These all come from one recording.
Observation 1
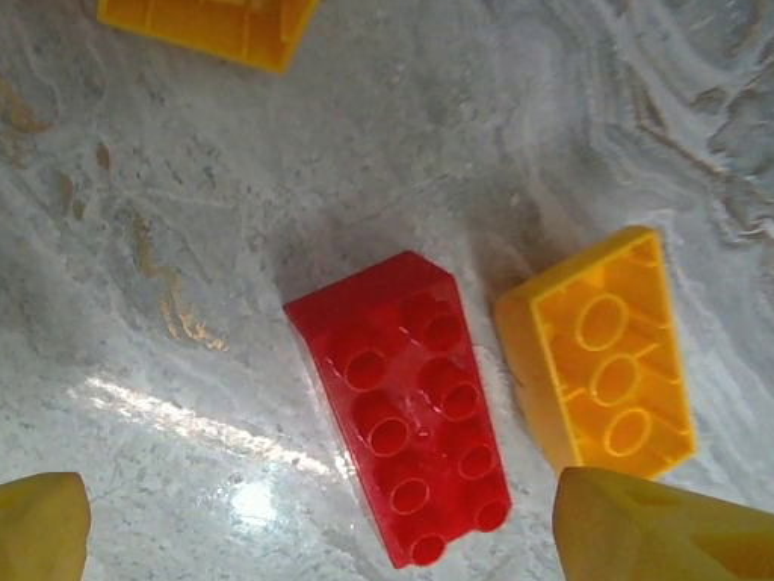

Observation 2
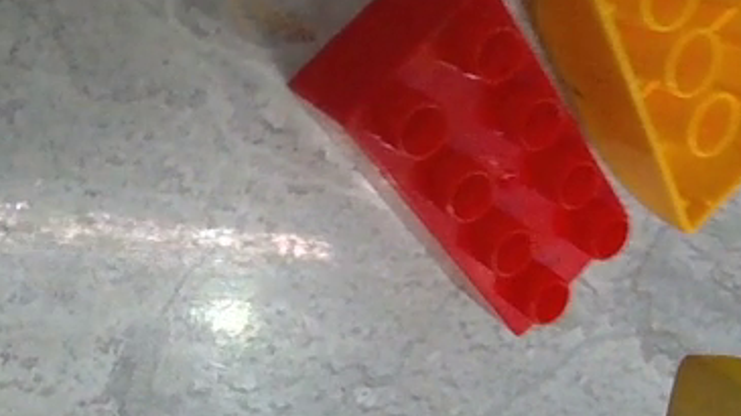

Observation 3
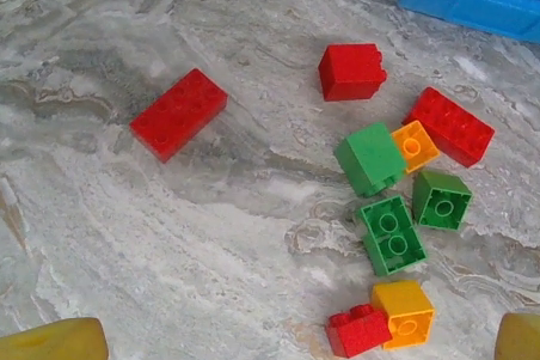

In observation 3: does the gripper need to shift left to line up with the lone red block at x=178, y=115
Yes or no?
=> yes
